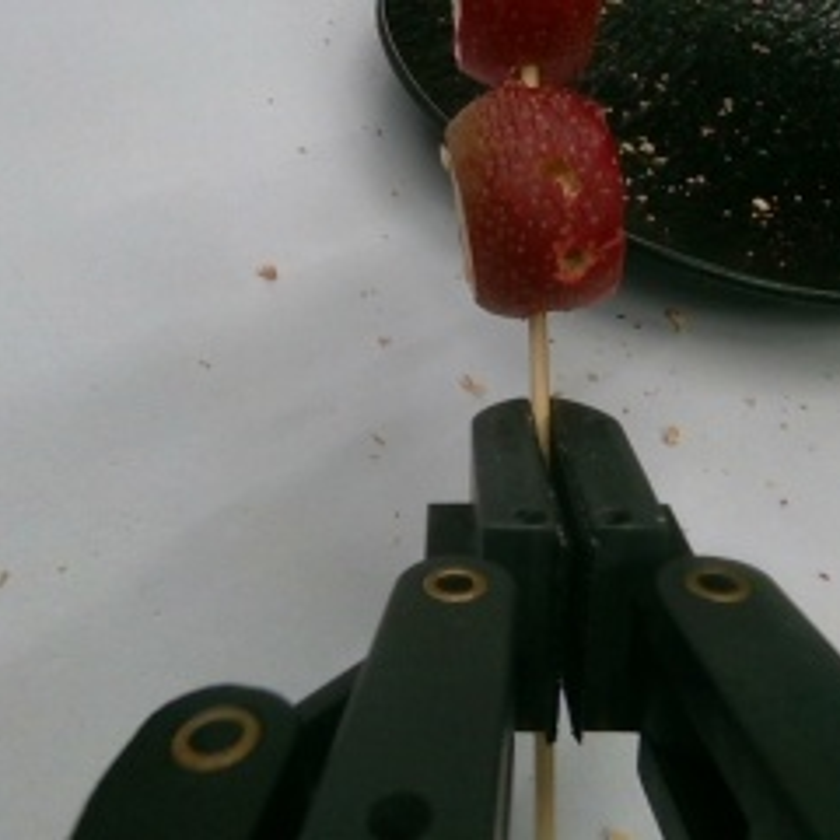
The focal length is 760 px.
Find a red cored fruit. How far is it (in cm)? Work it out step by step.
Pixel: (526, 141)
Endpoints: (519, 84), (560, 308)
Span in pixels = sqrt((560 - 519)^2 + (308 - 84)^2) = 228 px
Real span: about 2.4 cm
Depth = focal length * real span / span in pixels = 760 * 2.4 / 228 = 8.0 cm
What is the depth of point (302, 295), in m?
0.172
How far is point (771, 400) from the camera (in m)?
0.175
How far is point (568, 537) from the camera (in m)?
0.082
